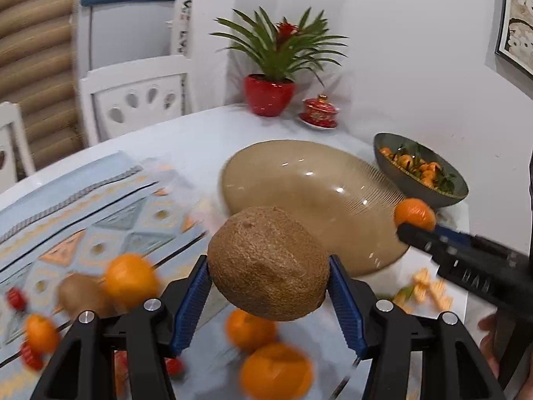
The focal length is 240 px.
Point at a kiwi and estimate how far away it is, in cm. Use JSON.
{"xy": [268, 265], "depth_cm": 9.1}
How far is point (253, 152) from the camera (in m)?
0.36
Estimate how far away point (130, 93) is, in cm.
53.8
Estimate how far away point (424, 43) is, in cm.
41.4
